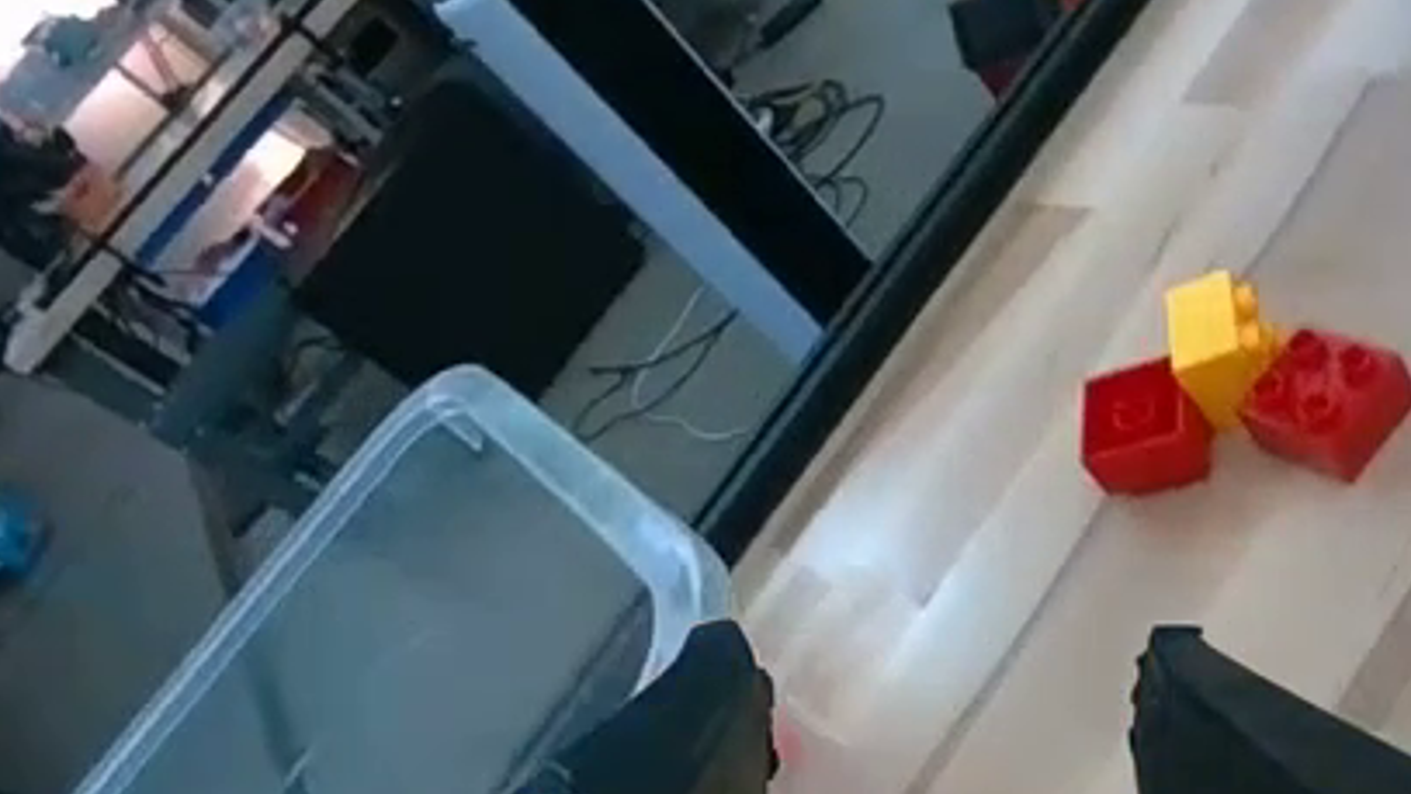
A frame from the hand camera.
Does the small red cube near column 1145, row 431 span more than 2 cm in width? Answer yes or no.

Yes.

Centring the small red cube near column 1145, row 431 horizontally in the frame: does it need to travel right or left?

left

